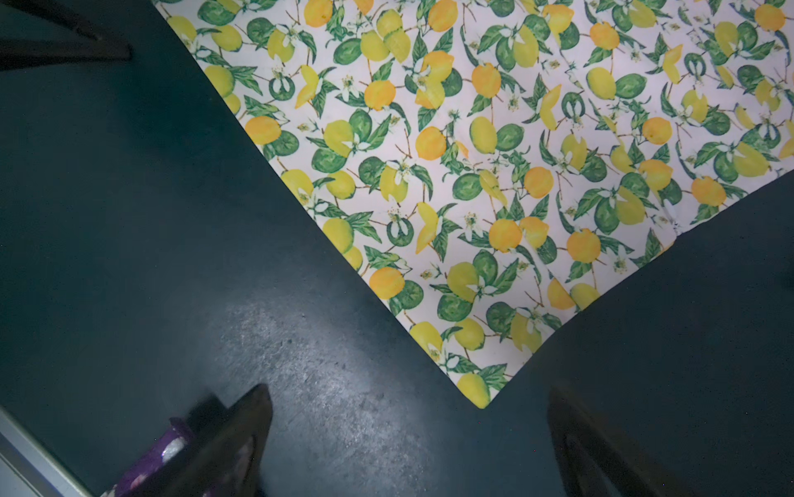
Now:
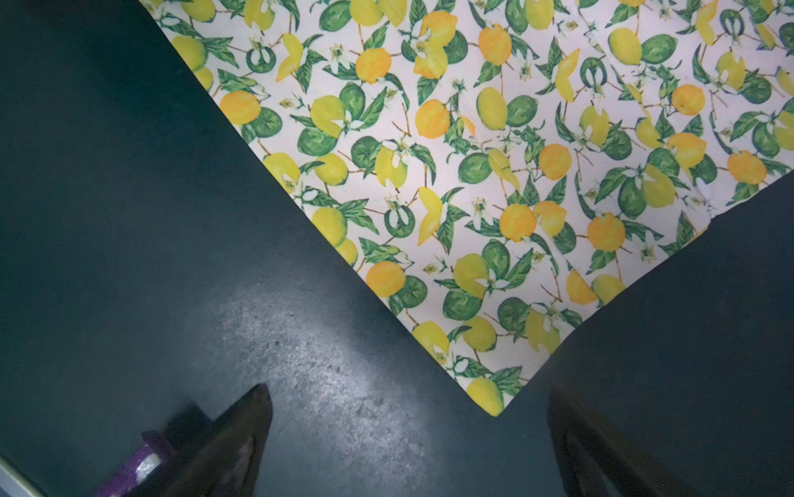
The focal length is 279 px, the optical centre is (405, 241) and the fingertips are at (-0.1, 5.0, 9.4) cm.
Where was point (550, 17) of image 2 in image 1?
[535, 57]
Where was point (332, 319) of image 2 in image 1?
[339, 321]
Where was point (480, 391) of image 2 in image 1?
[469, 385]
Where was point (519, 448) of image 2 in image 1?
[505, 440]
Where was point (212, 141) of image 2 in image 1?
[237, 161]
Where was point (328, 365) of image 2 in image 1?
[335, 362]
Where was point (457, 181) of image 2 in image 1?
[452, 198]
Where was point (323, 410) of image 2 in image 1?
[330, 403]
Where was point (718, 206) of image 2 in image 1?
[683, 225]
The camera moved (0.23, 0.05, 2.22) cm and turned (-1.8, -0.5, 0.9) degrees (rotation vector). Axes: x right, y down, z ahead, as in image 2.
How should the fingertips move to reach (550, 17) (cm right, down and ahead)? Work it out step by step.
In image 1: (535, 57)
Lens distortion: small
Without the rotation = (535, 57) rotated by (1.8, 0.5, -0.9) degrees = (538, 41)
Parallax in y = 41 − 17 = 24 px
Pixels from centre = 41 − 241 = -200 px
Depth = (focal length × move down − pixels from centre × move ahead) / parallax = (279 × 0.05 − (-200) × 2.22) / 24 = (13.95 − (-444)) / 24 = 457.95 / 24 = 19.1 cm
Right of the camera ≈ 9.9 cm
Down from the camera ≈ -14.4 cm
Offset = (right, down, depth) − fingertips = (9.9, -14.4, 19.1) − (-0.1, 5.0, 9.4) = (10.0, -19.4, 9.7) cm
Would the fingertips close on that exact spot? no
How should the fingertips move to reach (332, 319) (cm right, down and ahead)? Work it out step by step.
In image 1: (339, 321)
Lens distortion: small
Without the rotation = (339, 321) rotated by (1.8, 0.5, -0.9) degrees = (343, 312)
Parallax in x = 343 − 332 = 11 px
Pixels from centre = 343 − 405 = -62 px
Depth = (focal length × move right − pixels from centre × move ahead) / parallax = (279 × 0.23 − (-62) × 2.22) / 11 = (64.17 − (-137.64)) / 11 = 201.81 / 11 = 18.3 cm
Right of the camera ≈ -4.8 cm
Down from the camera ≈ 4.9 cm
Offset = (right, down, depth) − fingertips = (-4.8, 4.9, 18.3) − (-0.1, 5.0, 9.4) = (-4.7, -0.1, 8.9) cm
Would the fingertips close on that exact spot? no
